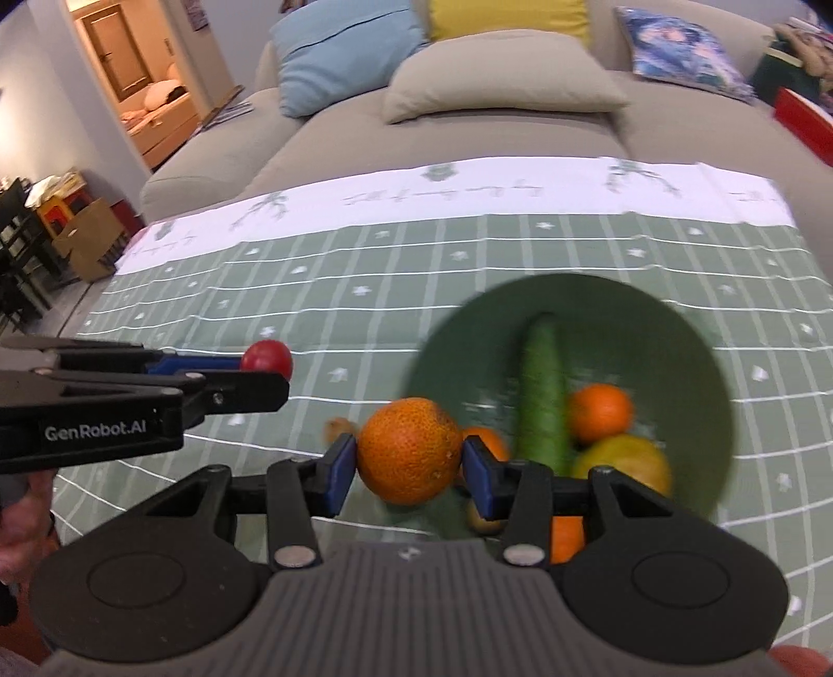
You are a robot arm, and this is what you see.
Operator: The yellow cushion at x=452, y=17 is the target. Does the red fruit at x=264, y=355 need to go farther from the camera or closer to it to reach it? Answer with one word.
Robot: farther
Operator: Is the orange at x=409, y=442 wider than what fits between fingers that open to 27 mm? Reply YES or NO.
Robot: YES
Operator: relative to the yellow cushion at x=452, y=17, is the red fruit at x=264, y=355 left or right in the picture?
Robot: left
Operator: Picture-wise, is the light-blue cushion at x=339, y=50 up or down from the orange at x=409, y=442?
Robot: up
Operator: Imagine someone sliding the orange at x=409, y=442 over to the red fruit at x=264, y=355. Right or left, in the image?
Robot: left
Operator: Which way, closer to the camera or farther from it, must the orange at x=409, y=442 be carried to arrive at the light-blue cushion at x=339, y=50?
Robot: farther
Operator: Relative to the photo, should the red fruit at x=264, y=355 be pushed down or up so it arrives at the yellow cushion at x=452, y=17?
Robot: up
